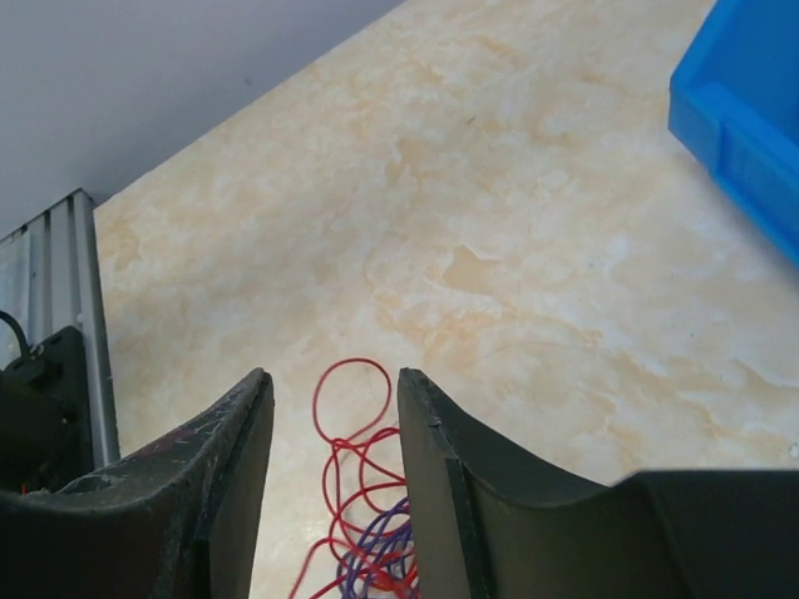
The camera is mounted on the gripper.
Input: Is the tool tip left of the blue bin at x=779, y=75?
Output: yes
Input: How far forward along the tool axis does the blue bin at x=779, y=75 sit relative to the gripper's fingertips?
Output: 166 millimeters
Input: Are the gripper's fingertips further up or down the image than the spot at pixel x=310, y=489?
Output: up
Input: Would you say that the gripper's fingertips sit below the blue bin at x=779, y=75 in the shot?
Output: yes
